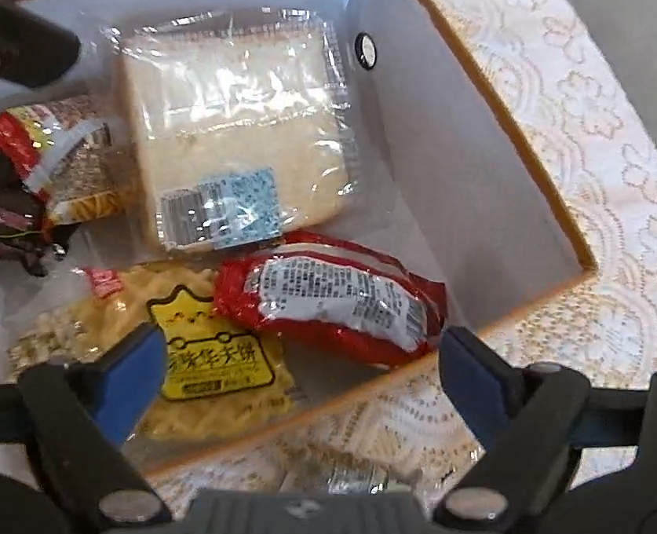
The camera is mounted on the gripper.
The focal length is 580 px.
Seen from the camera, the shiny packet at pixel 354,472 lies further off than point 582,277 by about 4.6 centimetres.
The camera depth at the white box at pixel 479,137 is 26.8 centimetres.
In this image, the depth of the wrapped bread slice at pixel 235,131 is roughly 27.7 centimetres.
As far as I can tell, the yellow biscuit pack at pixel 202,359 is 23.6 centimetres from the camera.
Measured from the camera, point 315,200 sits behind point 561,513 by 24.5 centimetres.
Of point 339,83 and point 577,295, the shallower in depth is point 339,83.
